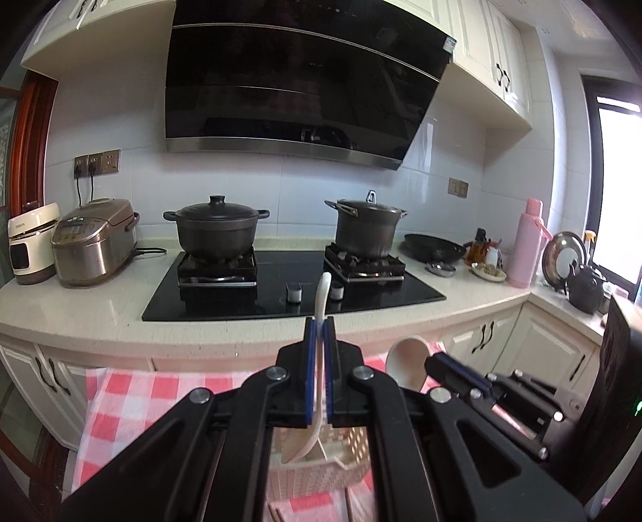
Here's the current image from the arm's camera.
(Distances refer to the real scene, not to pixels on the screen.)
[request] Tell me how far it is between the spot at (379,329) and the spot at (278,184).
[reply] 67.4 centimetres.
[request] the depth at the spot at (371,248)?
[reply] 72.3 centimetres.
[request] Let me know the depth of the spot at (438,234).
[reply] 126.3 centimetres.
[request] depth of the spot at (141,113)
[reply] 62.7 centimetres.
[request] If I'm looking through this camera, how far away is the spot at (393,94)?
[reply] 68.0 centimetres.
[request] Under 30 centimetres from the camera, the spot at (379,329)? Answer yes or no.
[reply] No.
